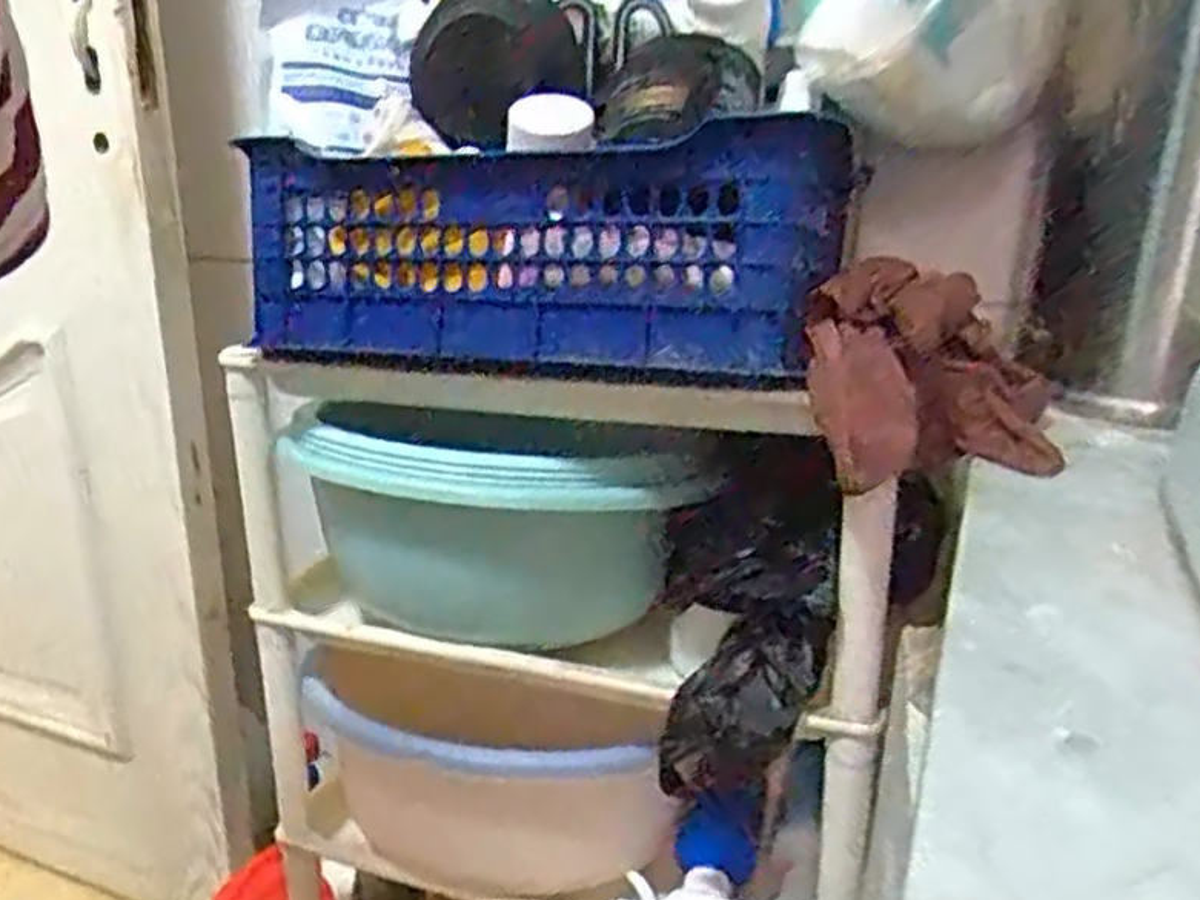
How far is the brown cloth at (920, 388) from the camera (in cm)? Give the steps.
Endpoints: (806, 383), (1051, 385)
True span ≈ 13.0 cm
Span in pixels = √((1051 - 806)² + (385 - 383)²) = 245 px
Focal length ≈ 1050 px
Depth = focal length · true span / span in pixels = 1050 · 13.0 / 245 = 55.7 cm
